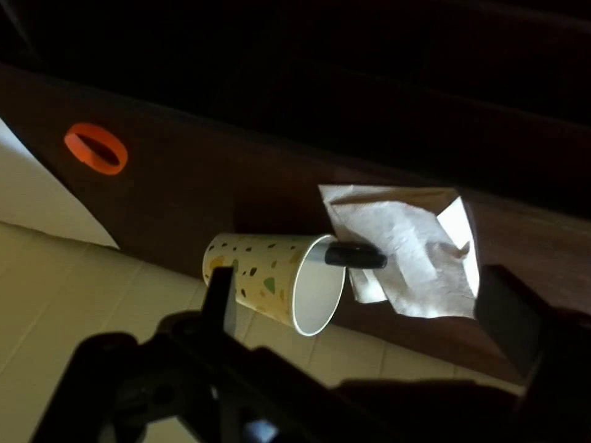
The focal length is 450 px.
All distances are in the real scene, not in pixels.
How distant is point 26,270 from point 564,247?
58.8cm

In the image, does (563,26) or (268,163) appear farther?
(563,26)

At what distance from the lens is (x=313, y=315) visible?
1.353ft

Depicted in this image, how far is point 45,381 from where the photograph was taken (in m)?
0.498

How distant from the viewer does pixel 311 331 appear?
39.3 centimetres

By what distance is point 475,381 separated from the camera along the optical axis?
0.514 m

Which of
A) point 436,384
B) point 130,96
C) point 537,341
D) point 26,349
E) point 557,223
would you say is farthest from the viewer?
point 26,349

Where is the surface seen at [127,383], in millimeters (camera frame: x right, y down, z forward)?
(-37, 35, 96)

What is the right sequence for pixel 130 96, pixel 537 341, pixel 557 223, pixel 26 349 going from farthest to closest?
pixel 26 349, pixel 130 96, pixel 557 223, pixel 537 341

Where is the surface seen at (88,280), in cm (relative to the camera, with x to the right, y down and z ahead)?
(-26.4, 7.5, 56.5)

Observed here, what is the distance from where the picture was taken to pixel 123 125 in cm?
36.9

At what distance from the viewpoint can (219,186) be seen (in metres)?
0.399

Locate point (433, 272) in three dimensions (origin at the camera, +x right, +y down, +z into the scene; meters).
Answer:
(0.120, 0.045, 0.400)

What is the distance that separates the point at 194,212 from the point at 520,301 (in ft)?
1.164

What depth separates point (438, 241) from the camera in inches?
14.08

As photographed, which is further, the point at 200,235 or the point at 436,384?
the point at 200,235

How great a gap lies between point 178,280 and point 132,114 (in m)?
0.272

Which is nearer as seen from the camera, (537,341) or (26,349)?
(537,341)

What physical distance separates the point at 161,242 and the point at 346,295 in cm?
22.0

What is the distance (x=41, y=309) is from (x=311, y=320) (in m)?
0.354

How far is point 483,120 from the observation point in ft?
1.197

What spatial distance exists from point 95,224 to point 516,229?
443 mm

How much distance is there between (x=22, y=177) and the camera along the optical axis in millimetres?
489
